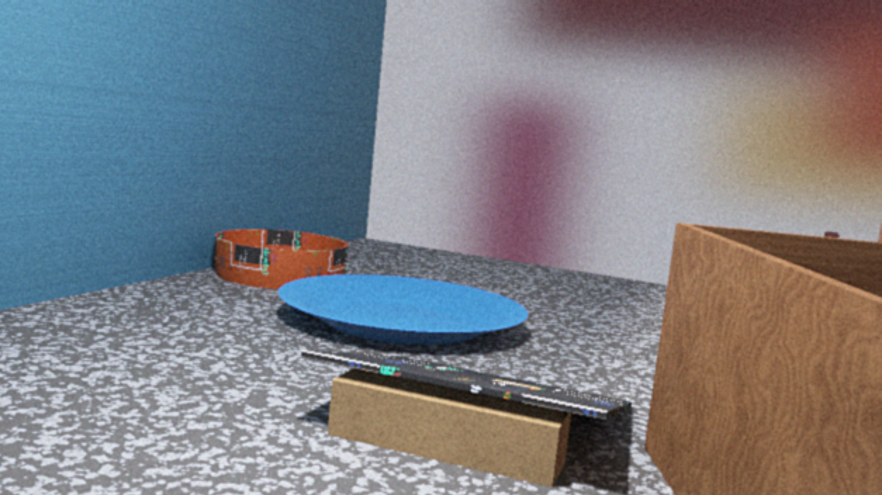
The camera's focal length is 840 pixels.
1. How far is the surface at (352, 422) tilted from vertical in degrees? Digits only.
0
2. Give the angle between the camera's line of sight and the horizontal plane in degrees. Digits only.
8
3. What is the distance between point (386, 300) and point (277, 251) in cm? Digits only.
12.1
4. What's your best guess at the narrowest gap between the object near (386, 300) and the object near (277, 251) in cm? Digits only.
3.5
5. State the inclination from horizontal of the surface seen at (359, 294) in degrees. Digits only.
22
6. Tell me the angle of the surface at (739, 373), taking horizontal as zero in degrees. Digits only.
90
